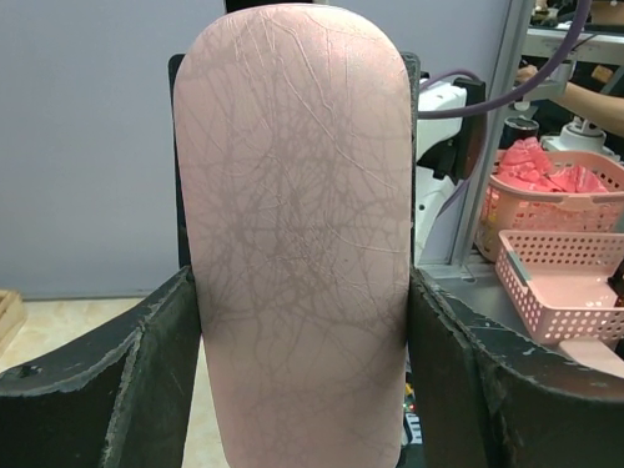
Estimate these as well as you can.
Question: Could you estimate how far the case located at (296, 255) is from the camera, in cm? Return JSON.
Answer: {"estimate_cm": 12.2}

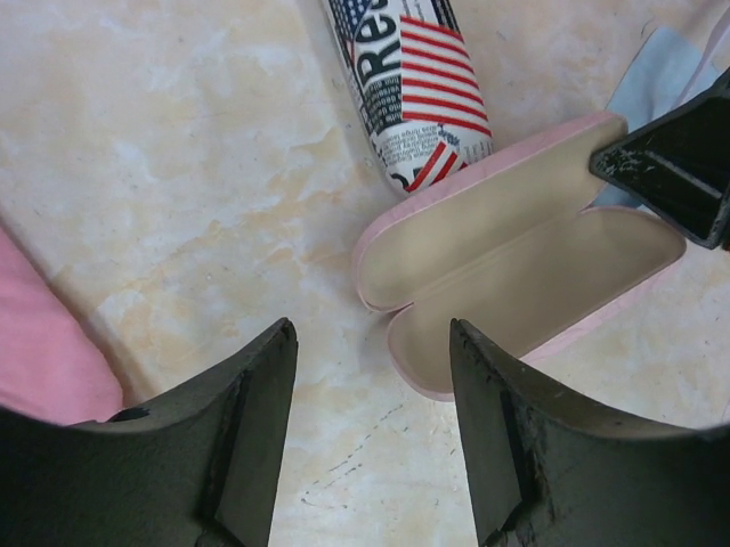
Question: Could you estimate how far point (599, 304) is from the camera, in cm? Return JSON.
Answer: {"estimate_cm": 19.6}

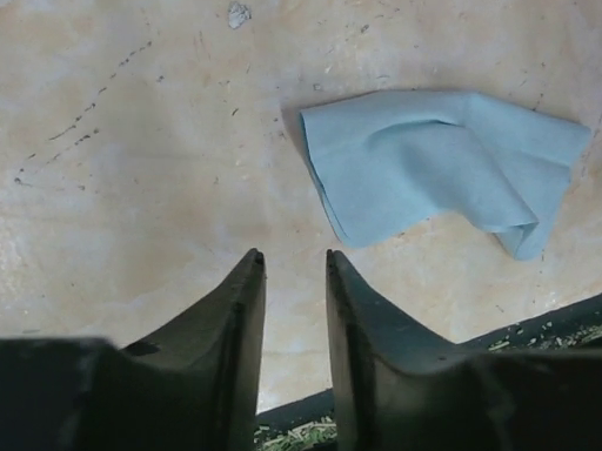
Question: Could you estimate how far the light-blue cloth located at (441, 161) is from the camera, in cm? Return JSON.
Answer: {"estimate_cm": 18.7}

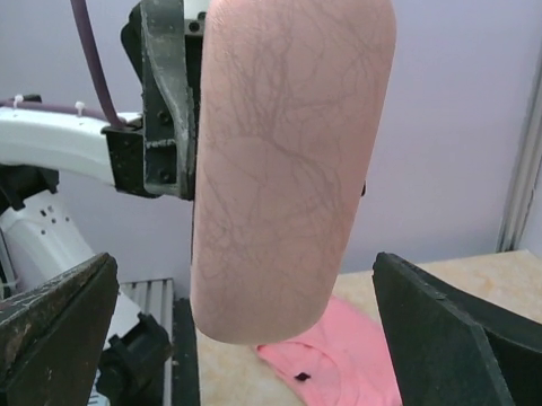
Question: Could you estimate how far point (211, 327) is from the camera, in cm? Return JSON.
Answer: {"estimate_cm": 18.7}

